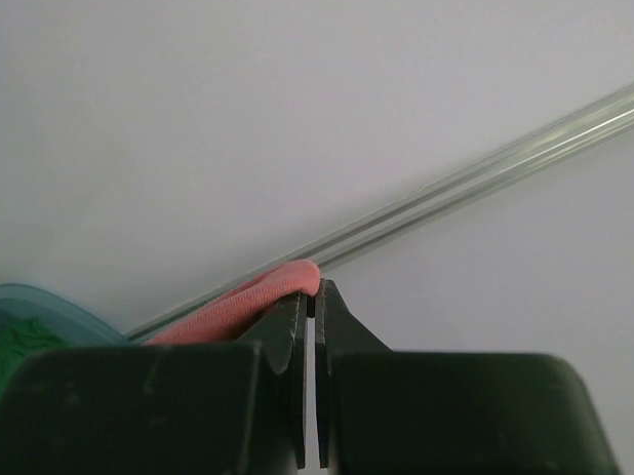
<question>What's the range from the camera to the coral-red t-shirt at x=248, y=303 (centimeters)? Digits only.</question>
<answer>13.0</answer>
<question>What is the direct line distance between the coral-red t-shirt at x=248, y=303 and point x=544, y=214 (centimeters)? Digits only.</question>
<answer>40.6</answer>
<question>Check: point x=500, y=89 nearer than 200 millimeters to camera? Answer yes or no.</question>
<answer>no</answer>
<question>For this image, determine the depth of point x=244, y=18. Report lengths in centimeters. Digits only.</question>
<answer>31.0</answer>
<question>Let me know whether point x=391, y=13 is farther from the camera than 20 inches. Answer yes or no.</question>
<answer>no</answer>
